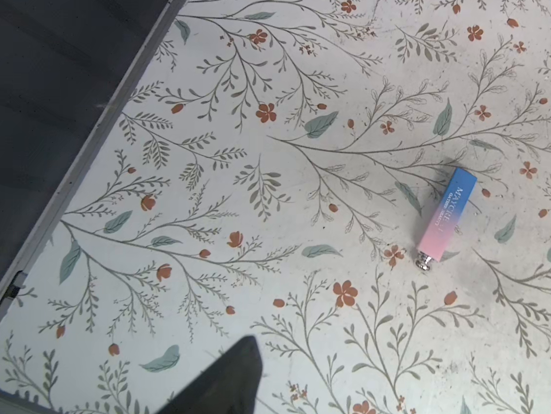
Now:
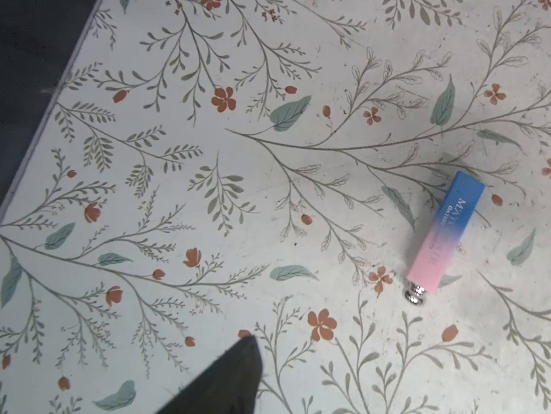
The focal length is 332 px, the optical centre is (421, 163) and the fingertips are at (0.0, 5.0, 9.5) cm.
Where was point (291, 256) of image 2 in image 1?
[320, 237]
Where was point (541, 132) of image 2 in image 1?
[518, 141]
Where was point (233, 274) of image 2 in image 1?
[270, 252]
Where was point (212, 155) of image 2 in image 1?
[254, 156]
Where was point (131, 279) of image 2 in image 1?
[180, 258]
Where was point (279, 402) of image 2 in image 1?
[307, 359]
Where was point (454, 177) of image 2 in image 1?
[453, 174]
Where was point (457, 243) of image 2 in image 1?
[455, 226]
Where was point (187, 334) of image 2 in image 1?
[227, 304]
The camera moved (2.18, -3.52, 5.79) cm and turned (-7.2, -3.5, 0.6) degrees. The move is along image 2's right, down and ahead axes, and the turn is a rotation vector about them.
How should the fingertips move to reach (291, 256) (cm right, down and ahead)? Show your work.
Same point in image 1: (320, 237)
Lens distortion: small
Corrected for the turn = (320, 237) rotated by (7.2, 3.5, -0.6) degrees = (344, 194)
Shift in y = 194 - 256 = -62 px
Pixels from centre = 194 - 163 = 31 px
Depth = (focal length * move down - pixels from centre * move ahead) / shift = (332 * (-3.52) - 31 * 5.79) / (-62) = (-1168.64 - 179.49) / (-62) = -1348.13 / (-62) = 21.7 cm
Right of the camera ~ -8.5 cm
Down from the camera ~ 5.7 cm
Offset = (right, down, depth) - fingertips = (-8.5, 5.7, 21.7) - (0.0, 5.0, 9.5) = (-8.5, 0.7, 12.2) cm
Is that point where the fingertips would close? no
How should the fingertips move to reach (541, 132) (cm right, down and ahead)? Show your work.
Same point in image 1: (518, 141)
Lens distortion: small
Corrected for the turn = (518, 141) rotated by (7.2, 3.5, -0.6) degrees = (542, 96)
Shift in y = 96 - 132 = -36 px
Pixels from centre = 96 - 163 = -67 px
Depth = (focal length * move down - pixels from centre * move ahead) / shift = (332 * (-3.52) - (-67) * 5.79) / (-36) = (-1168.64 - (-387.93)) / (-36) = -780.71 / (-36) = 21.7 cm
Right of the camera = (x - centre x) * depth / focal length = (541 - 421) * 21.7 / 332 = 7.8 cm
Down from the camera = (y - centre y) * depth / focal length = (132 - 163) * 21.7 / 332 = -2.0 cm
Offset = (right, down, depth) - fingertips = (7.8, -2.0, 21.7) - (0.0, 5.0, 9.5) = (7.8, -7.0, 12.2) cm
Is that point where the fingertips would close? no
